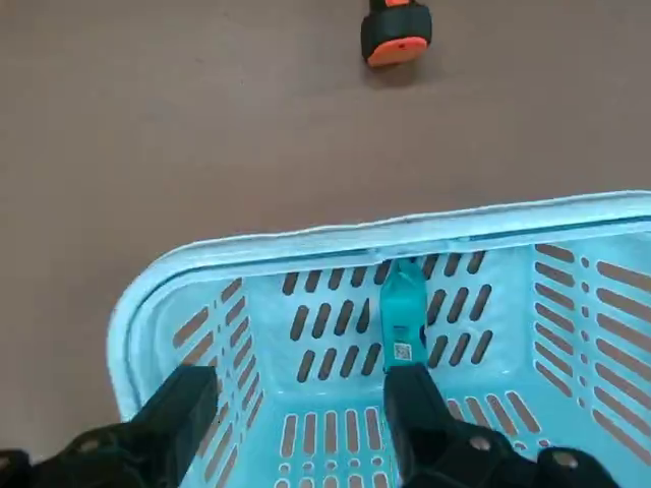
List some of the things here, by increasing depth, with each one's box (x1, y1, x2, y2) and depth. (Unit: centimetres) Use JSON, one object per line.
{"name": "black and orange tool", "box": [361, 0, 432, 67], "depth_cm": 26.0}
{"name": "light blue plastic basket", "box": [108, 192, 651, 488], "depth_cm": 35.5}

